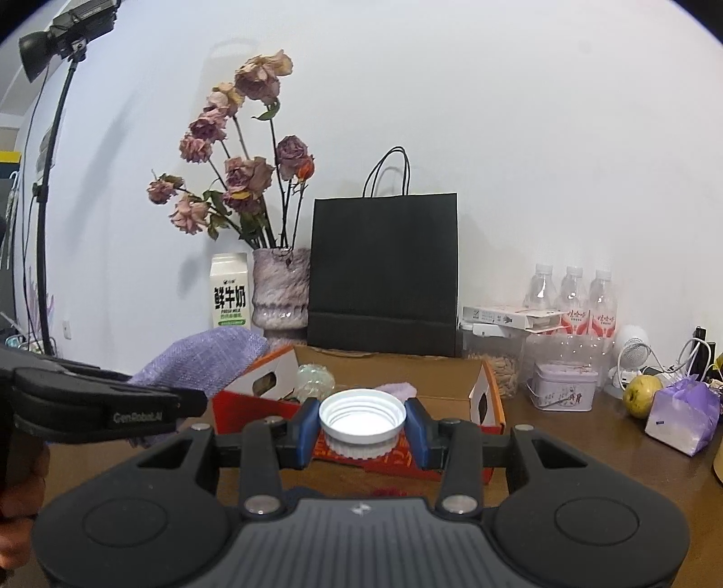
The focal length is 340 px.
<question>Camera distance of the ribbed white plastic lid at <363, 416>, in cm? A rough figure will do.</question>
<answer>13 centimetres</answer>
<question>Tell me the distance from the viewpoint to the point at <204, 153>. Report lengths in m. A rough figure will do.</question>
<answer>0.53 metres</answer>
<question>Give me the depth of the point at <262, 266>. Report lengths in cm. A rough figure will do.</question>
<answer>58 centimetres</answer>
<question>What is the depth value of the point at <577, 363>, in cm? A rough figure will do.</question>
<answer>49 centimetres</answer>
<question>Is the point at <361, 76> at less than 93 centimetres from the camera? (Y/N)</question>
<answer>Y</answer>
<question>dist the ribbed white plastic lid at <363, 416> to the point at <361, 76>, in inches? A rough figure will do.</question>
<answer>29 inches</answer>
